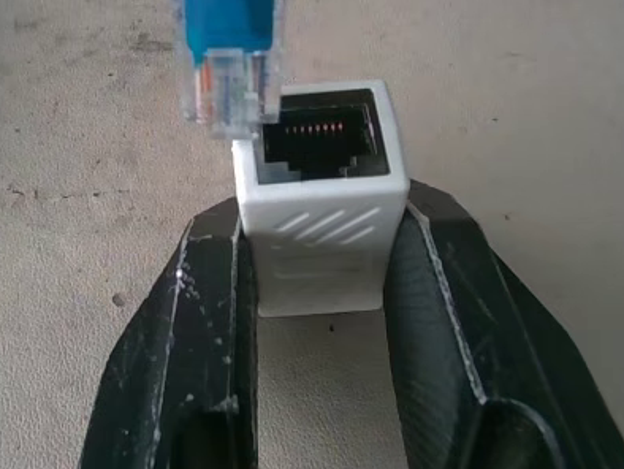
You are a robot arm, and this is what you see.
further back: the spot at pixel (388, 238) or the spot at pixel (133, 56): the spot at pixel (133, 56)
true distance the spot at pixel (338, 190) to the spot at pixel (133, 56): 0.064 m
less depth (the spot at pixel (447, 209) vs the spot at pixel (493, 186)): the spot at pixel (447, 209)
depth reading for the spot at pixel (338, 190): 0.077 m
